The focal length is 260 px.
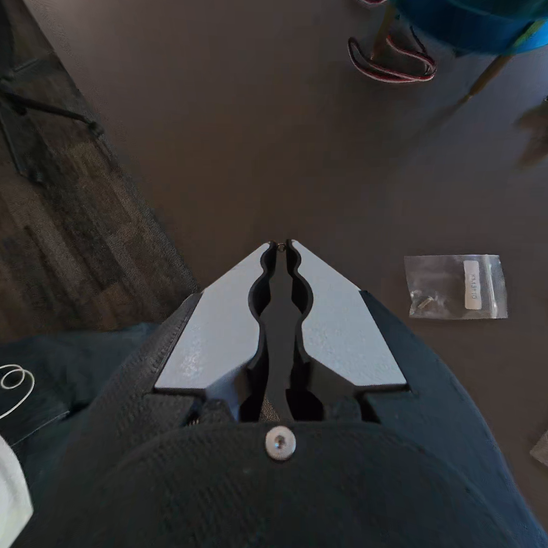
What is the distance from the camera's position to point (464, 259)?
159 mm

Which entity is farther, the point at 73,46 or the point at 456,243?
the point at 73,46

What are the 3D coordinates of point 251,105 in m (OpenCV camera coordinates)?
(-0.015, -0.120, 0.176)

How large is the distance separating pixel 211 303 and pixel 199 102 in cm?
16.1

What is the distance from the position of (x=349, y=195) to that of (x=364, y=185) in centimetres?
1.3

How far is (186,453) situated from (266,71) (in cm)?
22.0

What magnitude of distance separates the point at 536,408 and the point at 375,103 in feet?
0.719

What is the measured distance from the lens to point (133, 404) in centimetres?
6.3

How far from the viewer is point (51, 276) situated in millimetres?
1286

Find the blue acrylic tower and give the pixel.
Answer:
[474, 10]

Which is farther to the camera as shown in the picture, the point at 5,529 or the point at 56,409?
the point at 56,409

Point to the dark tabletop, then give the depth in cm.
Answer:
[243, 93], 17.7 cm

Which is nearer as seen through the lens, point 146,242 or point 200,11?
point 200,11

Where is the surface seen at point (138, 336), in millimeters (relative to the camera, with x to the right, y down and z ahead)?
(-253, 114, 497)

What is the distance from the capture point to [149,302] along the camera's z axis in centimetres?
124.8

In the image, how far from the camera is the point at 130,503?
45mm

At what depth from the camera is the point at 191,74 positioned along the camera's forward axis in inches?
7.10

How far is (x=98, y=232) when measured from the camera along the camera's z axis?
1.287 metres

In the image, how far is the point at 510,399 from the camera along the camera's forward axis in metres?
0.151
